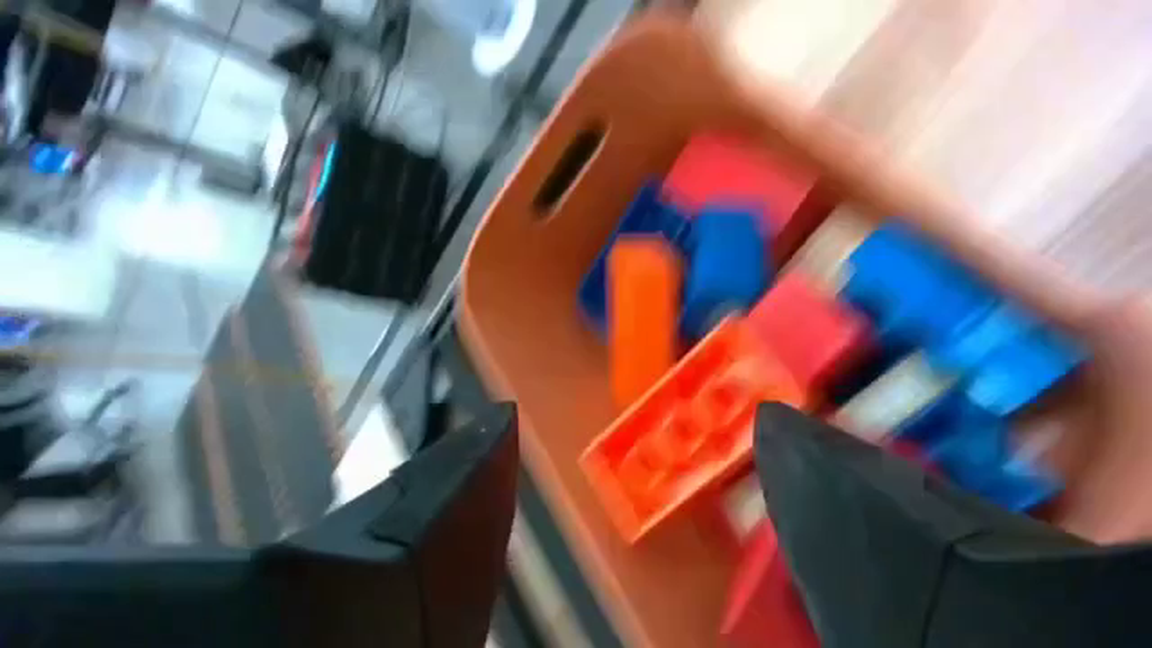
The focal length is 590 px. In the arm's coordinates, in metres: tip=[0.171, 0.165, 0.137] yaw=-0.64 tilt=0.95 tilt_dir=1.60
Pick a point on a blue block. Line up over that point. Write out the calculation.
Blue block: pixel (654, 216)
Going straight down, the gripper lands at: (856, 479)
Offset right in the picture ≈ -0.056 m
Offset up in the picture ≈ 0.110 m
Picture right, in the arm's axes = (cos(yaw), sin(yaw)) = (cos(-0.64), sin(-0.64)) = (0.802, -0.597)
Picture up, in the arm's axes = (-sin(yaw), cos(yaw)) = (0.597, 0.802)
Move = offset right × picture right + offset up × picture up = -0.056 × (0.802, -0.597) + 0.110 × (0.597, 0.802) = (0.021, 0.122) m
Goal = tip + move = (0.171, 0.165) + (0.021, 0.122) = (0.192, 0.287) m
Length of the move = √(0.021² + 0.122²) = 0.124 m
Already lined up (within 0.02 m)? 0.124 ≥ 0.02, so no
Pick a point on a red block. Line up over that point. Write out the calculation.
Red block: pixel (726, 171)
Going straight down, the gripper lands at: (856, 479)
Offset right in the picture ≈ -0.019 m
Offset up in the picture ≈ 0.114 m
Picture right, in the arm's axes = (cos(yaw), sin(yaw)) = (cos(-0.64), sin(-0.64)) = (0.802, -0.597)
Picture up, in the arm's axes = (-sin(yaw), cos(yaw)) = (0.597, 0.802)
Move = offset right × picture right + offset up × picture up = -0.019 × (0.802, -0.597) + 0.114 × (0.597, 0.802) = (0.053, 0.103) m
Goal = tip + move = (0.171, 0.165) + (0.053, 0.103) = (0.224, 0.268) m
Length of the move = √(0.053² + 0.103²) = 0.116 m
Already lined up (within 0.02 m)? 0.116 ≥ 0.02, so no
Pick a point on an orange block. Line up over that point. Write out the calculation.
Orange block: pixel (641, 258)
Going straight down, the gripper lands at: (856, 479)
Offset right in the picture ≈ -0.050 m
Offset up in the picture ≈ 0.081 m
Picture right, in the arm's axes = (cos(yaw), sin(yaw)) = (cos(-0.64), sin(-0.64)) = (0.802, -0.597)
Picture up, in the arm's axes = (-sin(yaw), cos(yaw)) = (0.597, 0.802)
Move = offset right × picture right + offset up × picture up = -0.050 × (0.802, -0.597) + 0.081 × (0.597, 0.802) = (0.008, 0.095) m
Goal = tip + move = (0.171, 0.165) + (0.008, 0.095) = (0.179, 0.260) m
Length of the move = √(0.008² + 0.095²) = 0.095 m
Already lined up (within 0.02 m)? 0.095 ≥ 0.02, so no
